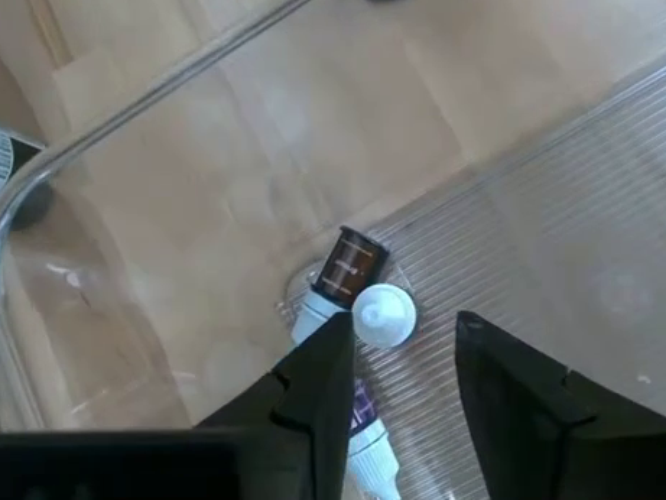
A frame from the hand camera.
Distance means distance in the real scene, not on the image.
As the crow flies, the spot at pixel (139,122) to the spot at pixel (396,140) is 4.2 in.
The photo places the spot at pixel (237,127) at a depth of 7.3 in.
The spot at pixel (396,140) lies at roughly 6.7 in from the camera.
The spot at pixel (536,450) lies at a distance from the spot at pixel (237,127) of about 6.2 in.
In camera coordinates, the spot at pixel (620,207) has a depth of 5.9 in.
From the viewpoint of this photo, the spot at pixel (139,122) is 7.7 in away.
